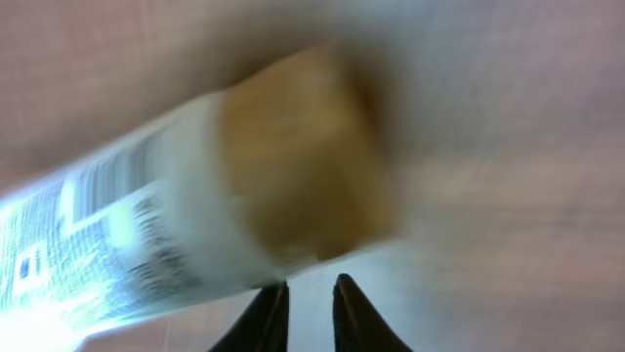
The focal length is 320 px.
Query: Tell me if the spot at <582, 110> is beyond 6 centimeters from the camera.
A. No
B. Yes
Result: B. Yes
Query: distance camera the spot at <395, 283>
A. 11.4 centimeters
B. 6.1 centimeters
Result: A. 11.4 centimeters
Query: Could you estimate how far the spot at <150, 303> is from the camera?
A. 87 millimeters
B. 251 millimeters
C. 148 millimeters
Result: A. 87 millimeters
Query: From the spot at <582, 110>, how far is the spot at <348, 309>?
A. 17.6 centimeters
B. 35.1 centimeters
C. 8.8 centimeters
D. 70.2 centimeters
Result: C. 8.8 centimeters
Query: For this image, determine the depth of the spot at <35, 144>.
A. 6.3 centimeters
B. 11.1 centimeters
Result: B. 11.1 centimeters
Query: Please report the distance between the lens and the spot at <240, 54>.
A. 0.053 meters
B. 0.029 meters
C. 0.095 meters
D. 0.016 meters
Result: C. 0.095 meters
